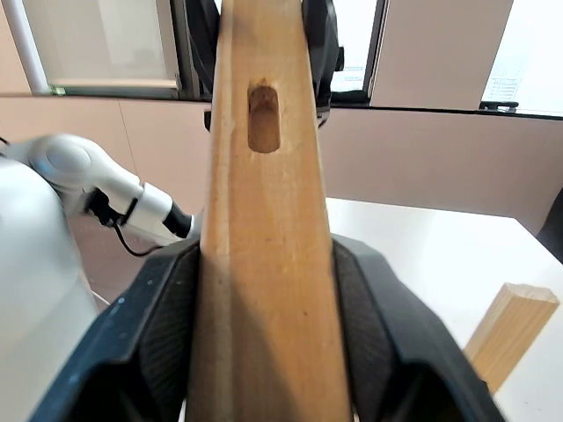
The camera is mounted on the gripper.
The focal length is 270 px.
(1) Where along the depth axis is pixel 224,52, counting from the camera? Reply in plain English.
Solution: Looking through the camera, pixel 224,52 is about 117 millimeters away.
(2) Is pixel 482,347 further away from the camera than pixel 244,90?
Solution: yes
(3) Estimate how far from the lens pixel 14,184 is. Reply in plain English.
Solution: In camera coordinates, pixel 14,184 has a depth of 264 millimeters.
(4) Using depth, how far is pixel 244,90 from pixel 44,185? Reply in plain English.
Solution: distance from pixel 244,90 to pixel 44,185 is roughly 305 millimeters
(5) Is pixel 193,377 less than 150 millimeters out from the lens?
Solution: yes
